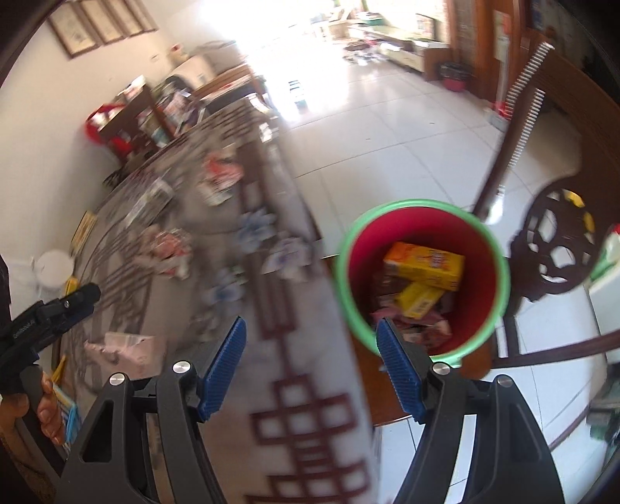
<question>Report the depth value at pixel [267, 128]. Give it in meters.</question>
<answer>The camera is 0.424 m from pixel [267, 128].</answer>
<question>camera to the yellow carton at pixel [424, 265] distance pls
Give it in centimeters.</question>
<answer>That's 36.3 cm.</answer>
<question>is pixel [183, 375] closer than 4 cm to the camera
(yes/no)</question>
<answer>no</answer>
